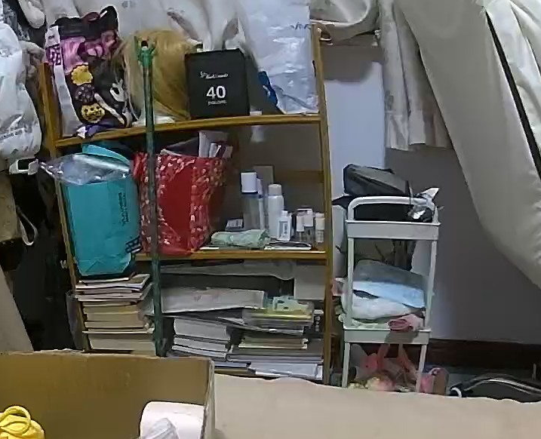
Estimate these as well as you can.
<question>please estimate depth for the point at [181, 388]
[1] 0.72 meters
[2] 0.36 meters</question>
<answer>[2]</answer>
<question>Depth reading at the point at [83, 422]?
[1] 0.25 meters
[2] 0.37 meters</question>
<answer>[2]</answer>
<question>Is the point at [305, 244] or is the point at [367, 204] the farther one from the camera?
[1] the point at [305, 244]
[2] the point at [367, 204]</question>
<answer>[1]</answer>
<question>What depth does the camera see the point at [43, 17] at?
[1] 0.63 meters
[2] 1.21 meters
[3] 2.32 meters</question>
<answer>[2]</answer>
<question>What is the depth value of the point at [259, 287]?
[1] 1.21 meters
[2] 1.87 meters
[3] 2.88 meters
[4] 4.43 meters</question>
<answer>[1]</answer>
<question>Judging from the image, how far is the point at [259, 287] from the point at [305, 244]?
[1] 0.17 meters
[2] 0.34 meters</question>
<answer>[1]</answer>
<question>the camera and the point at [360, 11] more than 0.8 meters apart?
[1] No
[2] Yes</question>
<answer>[2]</answer>
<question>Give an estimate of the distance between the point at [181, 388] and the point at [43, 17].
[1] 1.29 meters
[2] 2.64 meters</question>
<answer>[1]</answer>
